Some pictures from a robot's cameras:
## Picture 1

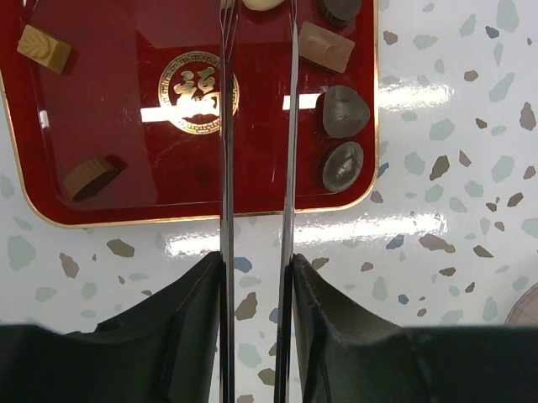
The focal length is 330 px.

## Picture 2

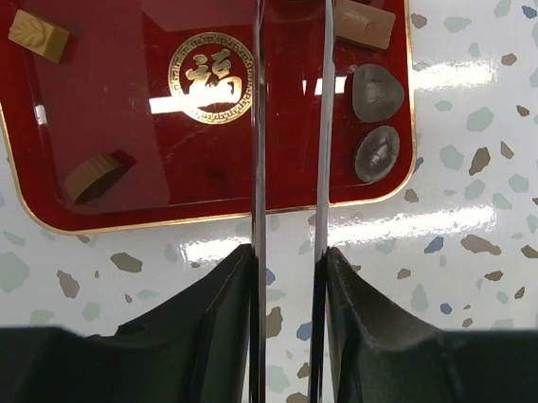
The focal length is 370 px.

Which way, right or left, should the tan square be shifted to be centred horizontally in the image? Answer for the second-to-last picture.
Right
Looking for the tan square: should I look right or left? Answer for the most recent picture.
Right
